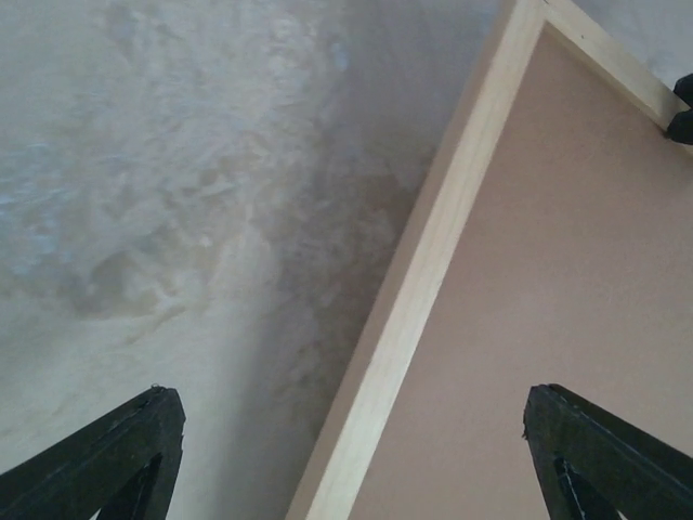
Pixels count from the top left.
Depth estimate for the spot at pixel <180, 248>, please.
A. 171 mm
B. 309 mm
A
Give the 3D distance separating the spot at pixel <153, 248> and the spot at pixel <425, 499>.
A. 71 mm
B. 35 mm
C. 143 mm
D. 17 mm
C
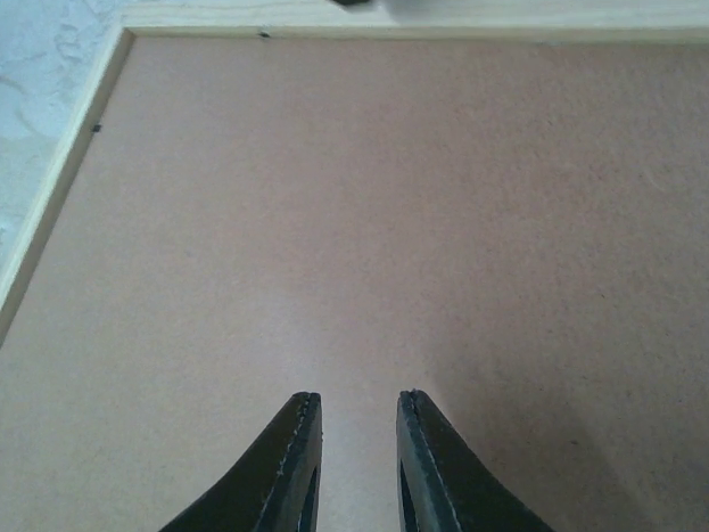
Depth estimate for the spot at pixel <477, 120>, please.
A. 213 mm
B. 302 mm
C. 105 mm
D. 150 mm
D
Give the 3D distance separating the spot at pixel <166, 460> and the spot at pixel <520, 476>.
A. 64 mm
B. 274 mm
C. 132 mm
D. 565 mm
C
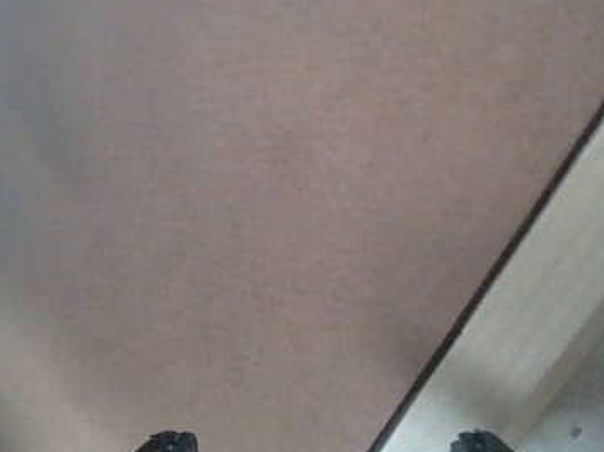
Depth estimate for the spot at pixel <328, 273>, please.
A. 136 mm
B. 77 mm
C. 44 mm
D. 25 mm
A
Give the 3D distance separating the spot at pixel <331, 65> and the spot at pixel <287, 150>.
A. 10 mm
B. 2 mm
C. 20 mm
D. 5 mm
C
